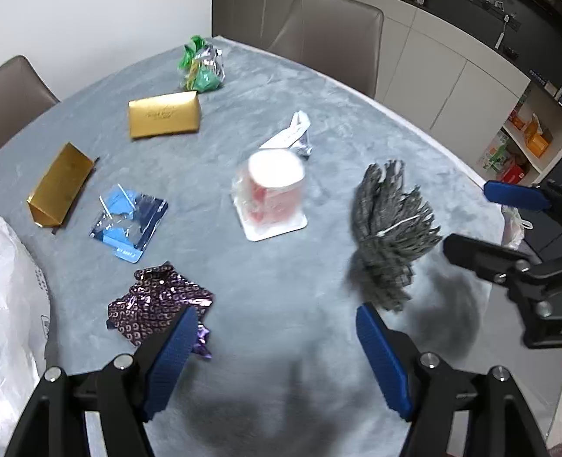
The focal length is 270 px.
Prompt: Where along the depth axis is the green foil wrapper at (201, 66), counting from the camera? Reply in plain English.
Response: Looks like 34.1 cm.

Prompt: Camera-wise, pixel (60, 318) or the white crumpled wrapper at (290, 137), which is closer? Reply in plain English.
Response: That's pixel (60, 318).

Prompt: Say whether the grey-blue tablecloth at (275, 392) is located less than 40 cm from the camera that shot this.
Response: yep

Prompt: Could you figure out which of the blue foil pack at (129, 223) and pixel (292, 135) is farther away? Reply in plain English.
Response: Pixel (292, 135) is deeper.

Prompt: What depth would a depth sensor at the camera report for the purple patterned wrapper at (153, 305)? Reply in plain English.
Response: It's about 16.9 cm away.

Prompt: Need depth of pixel (128, 75) from the camera. Reply in plain English.
Response: Around 42.1 cm.

